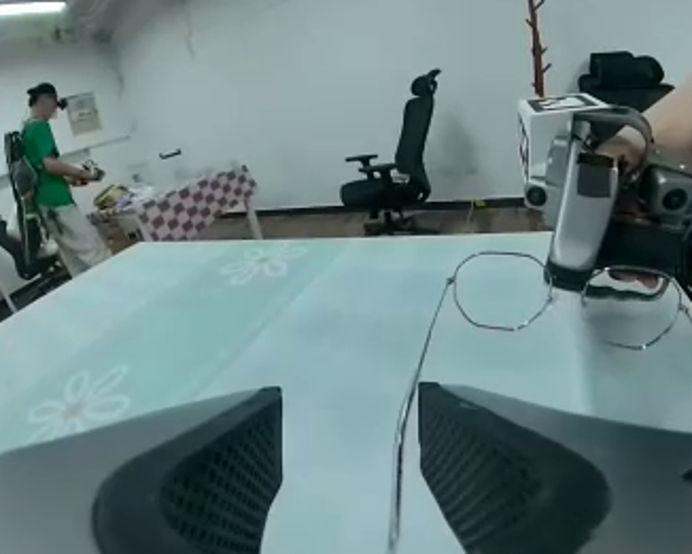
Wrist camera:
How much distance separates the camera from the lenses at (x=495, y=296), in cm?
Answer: Roughly 34.3 cm from the viewpoint.
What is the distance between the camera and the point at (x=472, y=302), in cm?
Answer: It's 34.3 cm away.
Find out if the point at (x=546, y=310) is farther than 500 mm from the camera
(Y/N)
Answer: N
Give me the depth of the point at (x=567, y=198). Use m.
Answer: The depth is 0.153 m.
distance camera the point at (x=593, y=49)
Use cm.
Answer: It's 157.0 cm away.
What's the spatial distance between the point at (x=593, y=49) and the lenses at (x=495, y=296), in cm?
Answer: Close to 255.9 cm.
